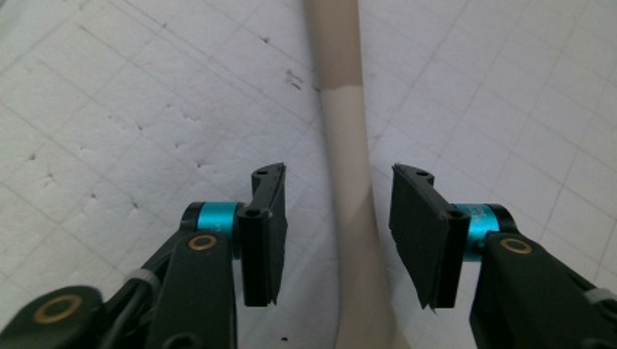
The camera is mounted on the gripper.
1. How far does the camera sit from the handle?
11.5 centimetres
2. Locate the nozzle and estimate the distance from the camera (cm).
not in the image
